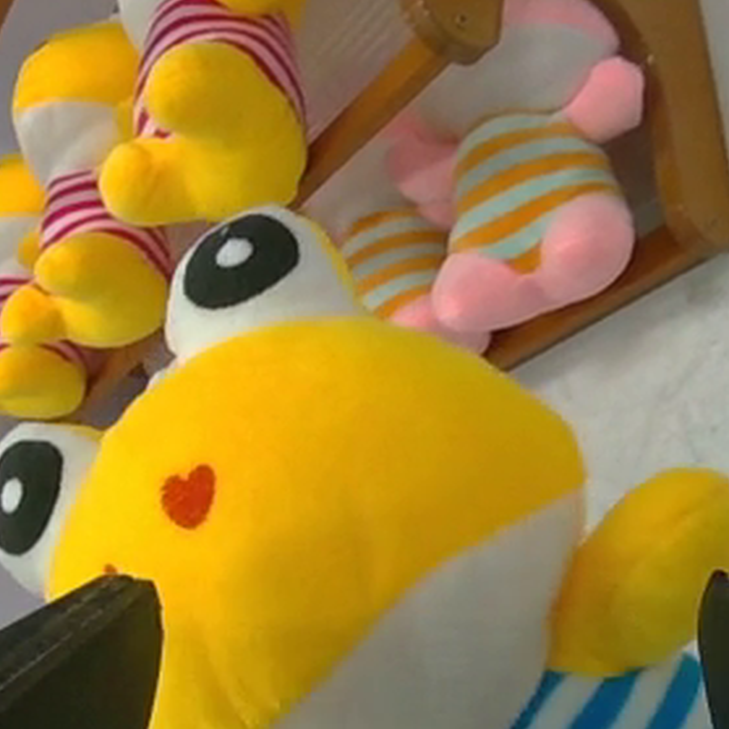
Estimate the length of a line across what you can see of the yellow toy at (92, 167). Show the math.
Actual size ≈ 16.7 cm
Edges: (83, 344), (101, 25)
Size in pixels = sqrt((101 - 83)^2 + (344 - 25)^2) = 320 px
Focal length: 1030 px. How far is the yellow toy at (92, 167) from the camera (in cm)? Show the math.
Depth = focal length * actual size / size in pixels = 1030 * 16.7 / 320 = 53.8 cm
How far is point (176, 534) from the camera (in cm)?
17.1
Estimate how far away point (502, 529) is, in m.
0.17
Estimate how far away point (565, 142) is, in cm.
44.7
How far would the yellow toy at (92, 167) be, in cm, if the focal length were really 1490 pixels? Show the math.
Depth = focal length * actual size / size in pixels = 1490 * 16.7 / 320 = 77.8 cm
